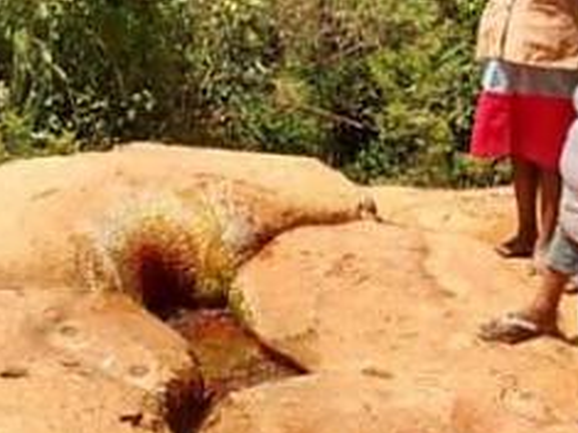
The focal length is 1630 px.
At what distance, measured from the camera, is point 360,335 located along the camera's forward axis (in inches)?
169

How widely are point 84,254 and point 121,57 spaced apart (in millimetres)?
1648

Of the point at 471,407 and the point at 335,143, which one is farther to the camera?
the point at 335,143

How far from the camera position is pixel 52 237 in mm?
4355

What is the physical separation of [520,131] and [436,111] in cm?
161

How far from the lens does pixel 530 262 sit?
470 centimetres

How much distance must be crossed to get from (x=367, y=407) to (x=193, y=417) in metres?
0.42

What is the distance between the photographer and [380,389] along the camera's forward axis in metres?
3.95

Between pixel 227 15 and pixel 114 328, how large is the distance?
2.30 meters

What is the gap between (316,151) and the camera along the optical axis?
6318mm

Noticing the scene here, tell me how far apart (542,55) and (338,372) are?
1006 mm

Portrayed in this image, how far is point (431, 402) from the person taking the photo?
3.89m

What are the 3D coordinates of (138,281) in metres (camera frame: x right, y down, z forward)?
(-0.41, 0.18, 4.45)

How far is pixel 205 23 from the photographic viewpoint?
6027mm

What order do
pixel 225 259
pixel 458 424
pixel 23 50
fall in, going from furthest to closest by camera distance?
1. pixel 23 50
2. pixel 225 259
3. pixel 458 424

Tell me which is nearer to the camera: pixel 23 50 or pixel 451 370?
pixel 451 370

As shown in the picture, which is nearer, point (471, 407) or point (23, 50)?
point (471, 407)

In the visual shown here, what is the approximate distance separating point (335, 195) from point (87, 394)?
1435 millimetres

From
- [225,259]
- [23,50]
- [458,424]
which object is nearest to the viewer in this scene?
[458,424]

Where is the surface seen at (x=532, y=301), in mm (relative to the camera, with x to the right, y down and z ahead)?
(634, 221, 4280)

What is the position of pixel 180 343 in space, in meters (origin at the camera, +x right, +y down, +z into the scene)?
(-0.27, 0.32, 4.10)

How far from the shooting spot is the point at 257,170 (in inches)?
190

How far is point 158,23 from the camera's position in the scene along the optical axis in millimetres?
5872
